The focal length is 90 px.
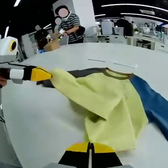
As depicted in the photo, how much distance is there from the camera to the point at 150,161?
90 mm

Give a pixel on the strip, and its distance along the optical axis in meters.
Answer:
(113, 62), 0.473 meters

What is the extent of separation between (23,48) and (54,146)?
646.6 centimetres

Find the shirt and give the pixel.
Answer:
(111, 96)

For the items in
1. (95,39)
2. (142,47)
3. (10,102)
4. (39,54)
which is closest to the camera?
(10,102)

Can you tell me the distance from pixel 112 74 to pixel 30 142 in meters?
0.375

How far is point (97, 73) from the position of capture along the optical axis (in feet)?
1.260

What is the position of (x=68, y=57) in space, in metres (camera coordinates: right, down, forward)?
(-0.120, -0.216, 0.702)

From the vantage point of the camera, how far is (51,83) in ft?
1.297

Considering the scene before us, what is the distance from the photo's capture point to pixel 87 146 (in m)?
0.084

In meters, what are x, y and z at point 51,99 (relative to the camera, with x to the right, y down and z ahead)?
(-0.118, 0.050, 0.305)

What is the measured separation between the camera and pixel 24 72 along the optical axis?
0.530ft

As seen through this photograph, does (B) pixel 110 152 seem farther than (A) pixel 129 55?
No

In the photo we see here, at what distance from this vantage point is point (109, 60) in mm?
511

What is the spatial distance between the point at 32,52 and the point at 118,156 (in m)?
6.510

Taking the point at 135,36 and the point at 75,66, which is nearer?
the point at 75,66

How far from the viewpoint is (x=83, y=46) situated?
3.321ft

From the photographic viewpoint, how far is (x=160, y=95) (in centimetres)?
22.4

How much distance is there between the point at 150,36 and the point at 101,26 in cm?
323.1
